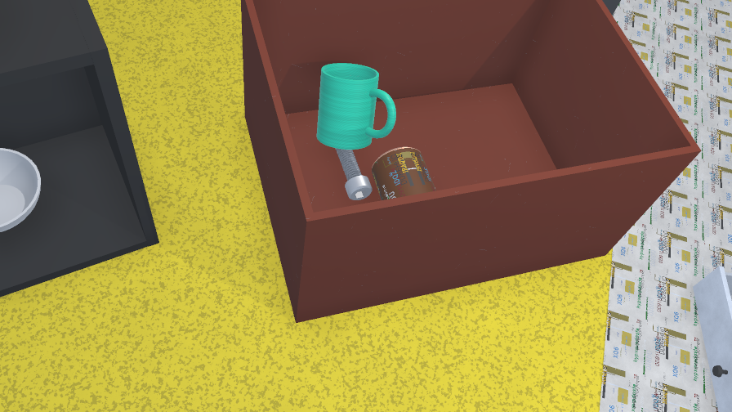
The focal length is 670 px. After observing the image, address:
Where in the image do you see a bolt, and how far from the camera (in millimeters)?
[354, 176], 824 millimeters

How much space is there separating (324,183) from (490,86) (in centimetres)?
30.4

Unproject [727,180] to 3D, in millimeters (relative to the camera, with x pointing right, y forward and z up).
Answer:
(1090, 2007, 78)

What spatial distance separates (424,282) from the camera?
0.745m

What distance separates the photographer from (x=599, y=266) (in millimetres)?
832

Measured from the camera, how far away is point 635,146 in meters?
0.740

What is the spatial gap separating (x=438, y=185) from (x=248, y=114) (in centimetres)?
25.8

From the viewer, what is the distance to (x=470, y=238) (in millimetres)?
679

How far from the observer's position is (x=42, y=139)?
2.644 feet

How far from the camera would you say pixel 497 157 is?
90.1cm

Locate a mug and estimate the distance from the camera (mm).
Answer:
(350, 106), 778 mm

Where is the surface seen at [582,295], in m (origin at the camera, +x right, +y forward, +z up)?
(0.263, 0.807, -0.108)

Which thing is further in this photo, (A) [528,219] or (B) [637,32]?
(B) [637,32]

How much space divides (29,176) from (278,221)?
29.1 cm

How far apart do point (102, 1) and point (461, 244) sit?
649 mm

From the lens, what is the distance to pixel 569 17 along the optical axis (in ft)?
2.683

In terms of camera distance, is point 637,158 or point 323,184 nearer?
point 637,158

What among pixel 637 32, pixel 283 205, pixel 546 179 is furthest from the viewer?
pixel 637 32

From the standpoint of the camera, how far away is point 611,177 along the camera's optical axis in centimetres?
65.2
